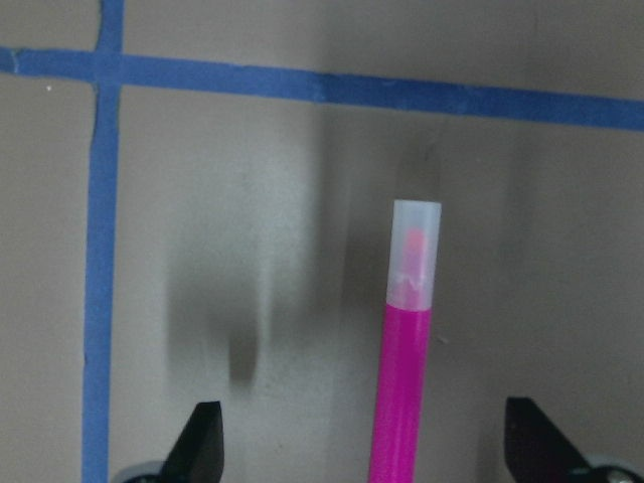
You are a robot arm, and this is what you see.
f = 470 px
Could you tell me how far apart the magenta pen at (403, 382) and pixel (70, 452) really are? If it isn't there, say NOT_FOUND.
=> 12.6cm
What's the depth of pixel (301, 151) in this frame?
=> 15.9cm
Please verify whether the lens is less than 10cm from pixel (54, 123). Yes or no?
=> no
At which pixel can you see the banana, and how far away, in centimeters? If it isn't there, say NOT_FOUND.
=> NOT_FOUND
